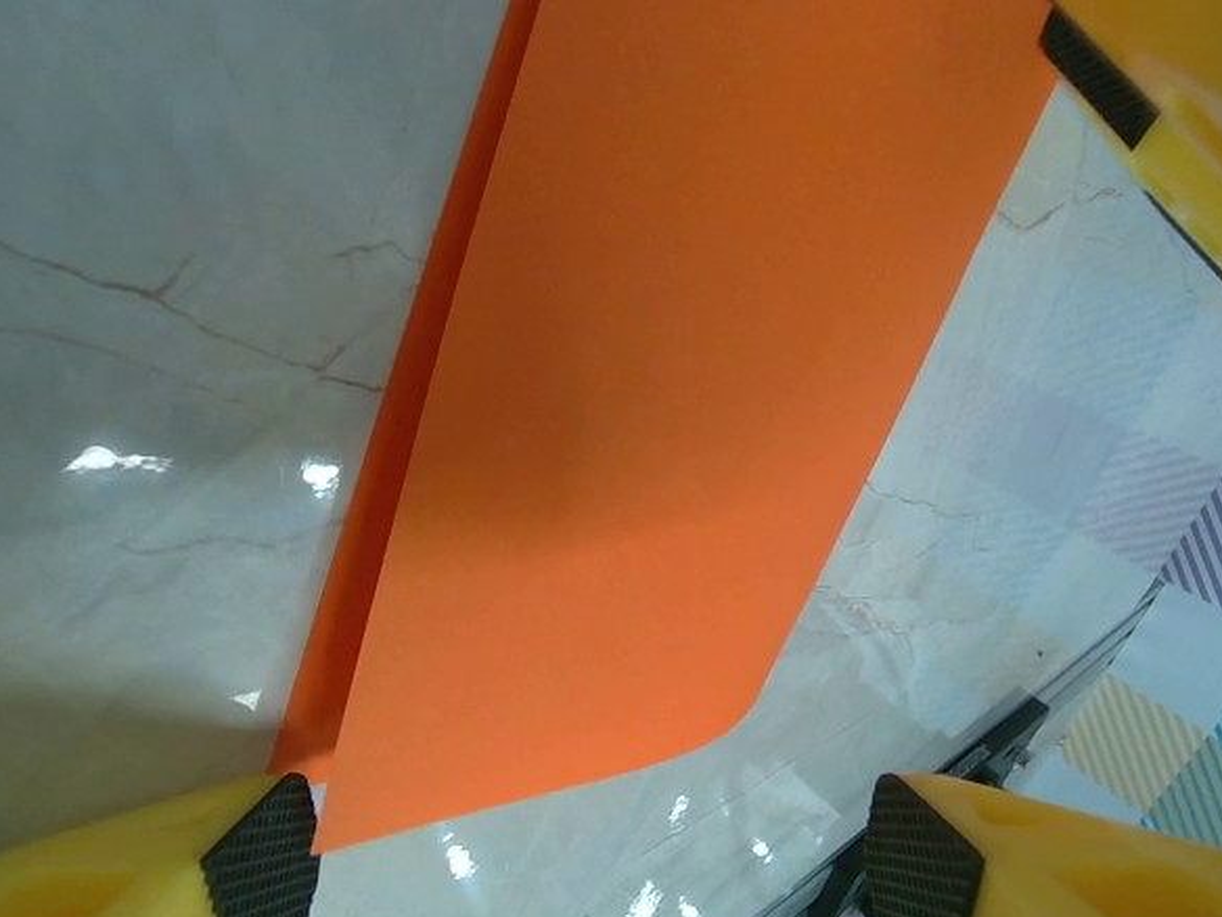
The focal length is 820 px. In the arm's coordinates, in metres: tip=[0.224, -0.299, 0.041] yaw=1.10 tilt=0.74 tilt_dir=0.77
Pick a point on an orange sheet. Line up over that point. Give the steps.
Orange sheet: at (741, 197)
Where the gripper would land: (469, 691)
Gap right in the picture ≈ 0.043 m
Gap up in the picture ≈ 0.054 m
Picture right, in the arm's axes = (cos(yaw), sin(yaw)) = (cos(1.10), sin(1.10)) = (0.454, 0.891)
Picture up, in the arm's axes = (-sin(yaw), cos(yaw)) = (-0.891, 0.454)
Move = gap right × picture right + gap up × picture up = 0.043 × (0.454, 0.891) + 0.054 × (-0.891, 0.454) = (-0.029, 0.063) m
New position = tip + move = (0.224, -0.299) + (-0.029, 0.063) = (0.195, -0.236) m
Distance to move = √((-0.029)² + 0.063²) = 0.069 m
Lined up to begin with (within 0.02 m)? 0.069 ≥ 0.02, so no
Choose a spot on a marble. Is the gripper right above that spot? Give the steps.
Marble: at (183, 197)
Where the gripper would land: (469, 691)
Gap right in the picture ≈ -0.016 m
Gap up in the picture ≈ 0.067 m
Picture right, in the arm's axes = (cos(yaw), sin(yaw)) = (cos(1.10), sin(1.10)) = (0.454, 0.891)
Picture up, in the arm's axes = (-sin(yaw), cos(yaw)) = (-0.891, 0.454)
Move = gap right × picture right + gap up × picture up = -0.016 × (0.454, 0.891) + 0.067 × (-0.891, 0.454) = (-0.067, 0.016) m
New position = tip + move = (0.224, -0.299) + (-0.067, 0.016) = (0.157, -0.283) m
Distance to move = √((-0.067)² + 0.016²) = 0.069 m
Lined up (within 0.02 m)? 0.069 ≥ 0.02, so no
